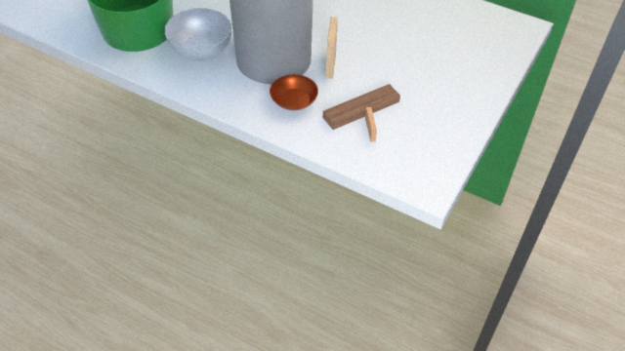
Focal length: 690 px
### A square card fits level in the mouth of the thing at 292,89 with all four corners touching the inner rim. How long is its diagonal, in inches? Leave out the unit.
3.1

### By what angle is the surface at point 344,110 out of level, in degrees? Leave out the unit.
0

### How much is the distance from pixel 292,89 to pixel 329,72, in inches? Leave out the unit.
2.8

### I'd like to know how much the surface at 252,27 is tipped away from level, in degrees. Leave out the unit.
89

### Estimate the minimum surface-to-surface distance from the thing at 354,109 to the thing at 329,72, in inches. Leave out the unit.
2.8

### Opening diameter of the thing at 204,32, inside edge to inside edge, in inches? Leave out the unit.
4.4

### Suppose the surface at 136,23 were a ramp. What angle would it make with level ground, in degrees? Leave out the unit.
86

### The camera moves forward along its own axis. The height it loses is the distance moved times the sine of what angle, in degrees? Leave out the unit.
50

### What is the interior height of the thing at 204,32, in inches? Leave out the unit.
1.7

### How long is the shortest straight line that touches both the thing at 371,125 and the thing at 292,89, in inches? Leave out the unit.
3.3

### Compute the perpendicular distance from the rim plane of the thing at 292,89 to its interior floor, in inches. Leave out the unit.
0.8

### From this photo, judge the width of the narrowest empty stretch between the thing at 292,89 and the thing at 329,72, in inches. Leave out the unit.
1.5

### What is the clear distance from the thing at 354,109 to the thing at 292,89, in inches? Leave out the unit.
0.8

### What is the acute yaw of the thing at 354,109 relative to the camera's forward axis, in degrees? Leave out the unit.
59

